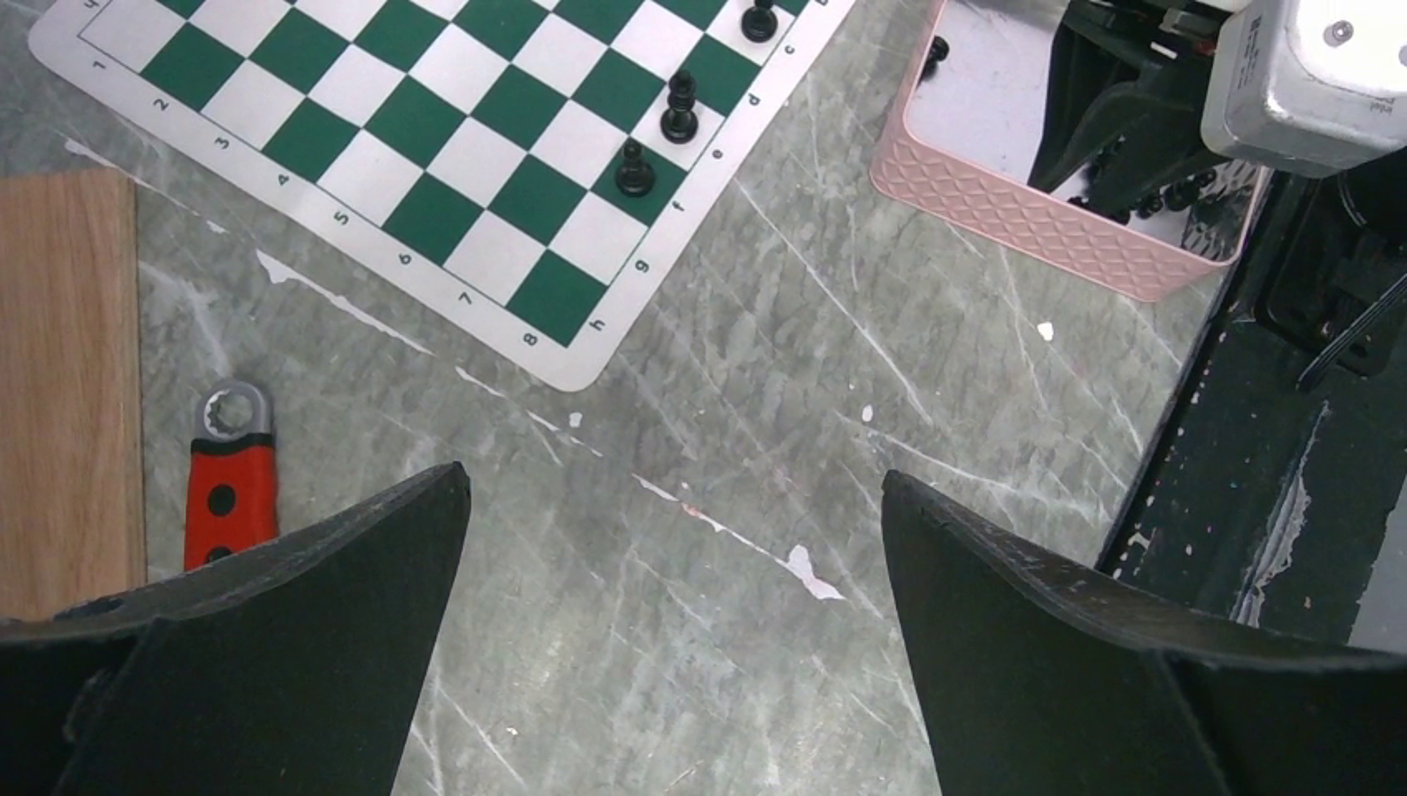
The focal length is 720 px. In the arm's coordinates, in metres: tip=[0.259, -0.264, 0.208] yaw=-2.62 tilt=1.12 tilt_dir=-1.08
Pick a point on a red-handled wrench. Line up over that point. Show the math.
Red-handled wrench: at (233, 490)
Spot straight below the gripper: (662, 535)
Offset right in the image ≈ -0.189 m
Offset up in the image ≈ 0.016 m
Image right, in the arm's axes = (cos(yaw), sin(yaw)) = (cos(-2.62), sin(-2.62)) = (-0.867, -0.498)
Image up, in the arm's axes = (-sin(yaw), cos(yaw)) = (0.498, -0.867)
Move = offset right * image right + offset up * image up = -0.189 * (-0.867, -0.498) + 0.016 * (0.498, -0.867) = (0.172, 0.080) m
Goal = tip + move = (0.259, -0.264) + (0.172, 0.080) = (0.431, -0.184) m
Distance to move = sqrt(0.172^2 + 0.080^2) = 0.190 m
Lined up before moving (within 0.02 m)? 0.190 >= 0.02, so no
